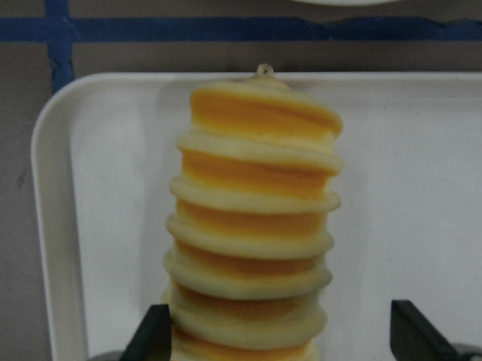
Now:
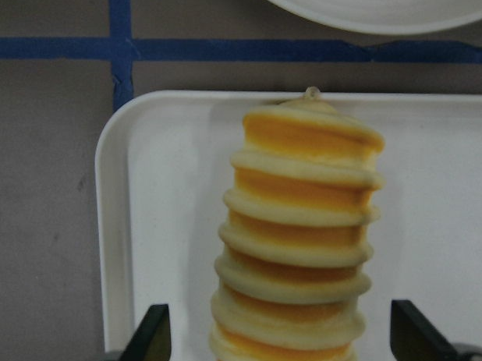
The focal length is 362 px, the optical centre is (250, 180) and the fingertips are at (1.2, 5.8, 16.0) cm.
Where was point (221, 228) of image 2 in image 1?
[169, 219]
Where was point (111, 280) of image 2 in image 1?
[55, 284]
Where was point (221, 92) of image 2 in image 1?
[165, 72]
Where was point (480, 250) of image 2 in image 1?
[450, 239]
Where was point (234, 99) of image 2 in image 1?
[183, 81]
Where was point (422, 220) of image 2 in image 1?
[387, 208]
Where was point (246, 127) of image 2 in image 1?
[192, 107]
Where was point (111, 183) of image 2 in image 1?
[51, 177]
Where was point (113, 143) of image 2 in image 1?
[51, 133]
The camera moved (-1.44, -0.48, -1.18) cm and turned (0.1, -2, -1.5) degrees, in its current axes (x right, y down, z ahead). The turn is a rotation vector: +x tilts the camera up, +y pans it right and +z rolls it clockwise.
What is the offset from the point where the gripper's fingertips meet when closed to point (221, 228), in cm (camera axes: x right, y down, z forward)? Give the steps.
Match in image 1: (169, 219)
Lens distortion: small
Without the rotation = (169, 219) rotated by (-0.1, 2, 1.5) degrees = (181, 217)
Disparity in x = 181 - 221 = -40 px
Pixels from centre = 181 - 250 = -69 px
Depth = (focal length * move right - pixels from centre * move ahead) / disparity = (362 * (-1.44) - (-69) * (-1.18)) / (-40) = (-521.28 - 81.42) / (-40) = -602.7 / (-40) = 15.1 cm
Right of the camera = (x - centre x) * depth / focal length = (221 - 250) * 15.1 / 362 = -1.2 cm
Down from the camera = (y - centre y) * depth / focal length = (228 - 180) * 15.1 / 362 = 2.0 cm
From the fingertips = (right, down, depth) - fingertips = (-1.2, 2.0, 15.1) - (1.2, 5.8, 16.0) = (-2.4, -3.8, -0.9) cm
Between the fingers? no
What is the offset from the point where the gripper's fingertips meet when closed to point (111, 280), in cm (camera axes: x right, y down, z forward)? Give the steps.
Match in image 1: (55, 284)
Lens distortion: small
Without the rotation = (55, 284) rotated by (-0.1, 2, 1.5) degrees = (68, 278)
Disparity in x = 68 - 111 = -43 px
Pixels from centre = 68 - 250 = -182 px
Depth = (focal length * move right - pixels from centre * move ahead) / disparity = (362 * (-1.44) - (-182) * (-1.18)) / (-43) = (-521.28 - 214.76) / (-43) = -736.04 / (-43) = 17.1 cm
Right of the camera = (x - centre x) * depth / focal length = (111 - 250) * 17.1 / 362 = -6.6 cm
Down from the camera = (y - centre y) * depth / focal length = (280 - 180) * 17.1 / 362 = 4.7 cm
From the fingertips = (right, down, depth) - fingertips = (-6.6, 4.7, 17.1) - (1.2, 5.8, 16.0) = (-7.8, -1.1, 1.1) cm
Between the fingers? no
